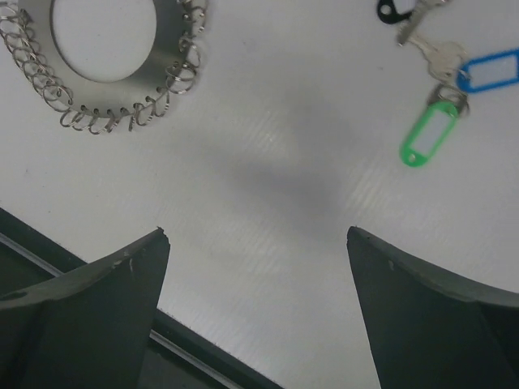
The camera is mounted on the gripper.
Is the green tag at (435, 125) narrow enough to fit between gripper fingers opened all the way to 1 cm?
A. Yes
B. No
B
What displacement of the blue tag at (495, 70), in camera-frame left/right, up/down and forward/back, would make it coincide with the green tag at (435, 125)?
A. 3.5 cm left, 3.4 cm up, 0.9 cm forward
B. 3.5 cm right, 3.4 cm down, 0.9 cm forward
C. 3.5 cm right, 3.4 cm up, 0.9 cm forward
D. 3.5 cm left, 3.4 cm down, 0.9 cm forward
D
